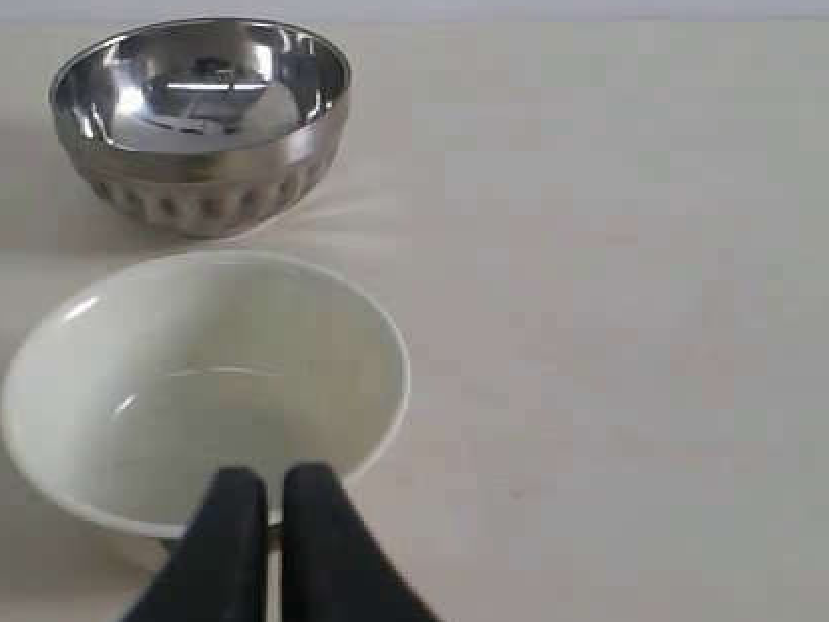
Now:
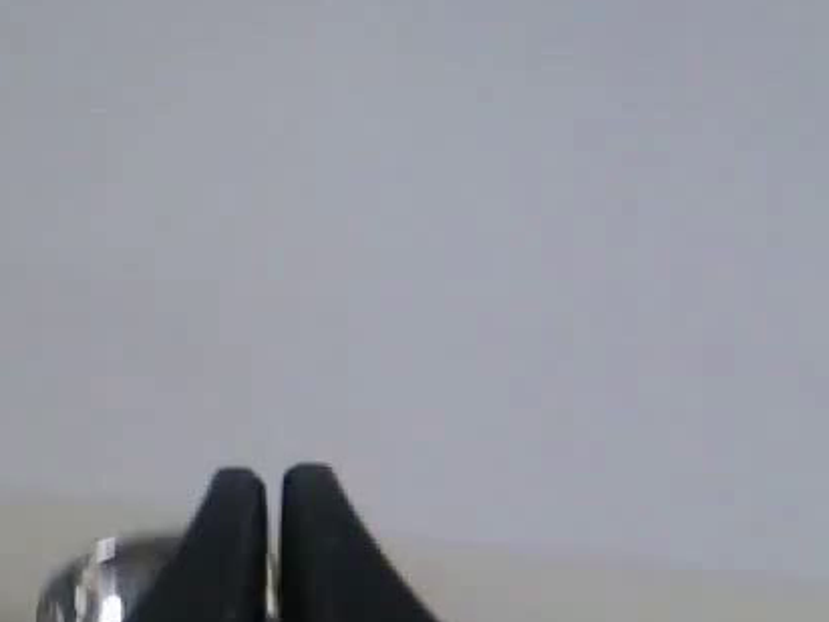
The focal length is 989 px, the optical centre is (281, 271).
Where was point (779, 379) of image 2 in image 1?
out of view
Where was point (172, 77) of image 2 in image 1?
out of view
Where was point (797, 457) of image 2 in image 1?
out of view
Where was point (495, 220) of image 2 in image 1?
out of view
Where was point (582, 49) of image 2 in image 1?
out of view
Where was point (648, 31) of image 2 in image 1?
out of view
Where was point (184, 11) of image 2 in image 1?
out of view
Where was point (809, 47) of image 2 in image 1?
out of view
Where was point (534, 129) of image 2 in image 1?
out of view
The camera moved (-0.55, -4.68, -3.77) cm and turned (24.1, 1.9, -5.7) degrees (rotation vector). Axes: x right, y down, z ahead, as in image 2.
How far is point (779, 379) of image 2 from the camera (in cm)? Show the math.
Match in image 1: out of view, so can't triangulate
Estimated depth ~ 64.5 cm
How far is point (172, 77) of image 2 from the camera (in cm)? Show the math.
Match in image 1: out of view, so can't triangulate
Estimated depth ~ 64.4 cm
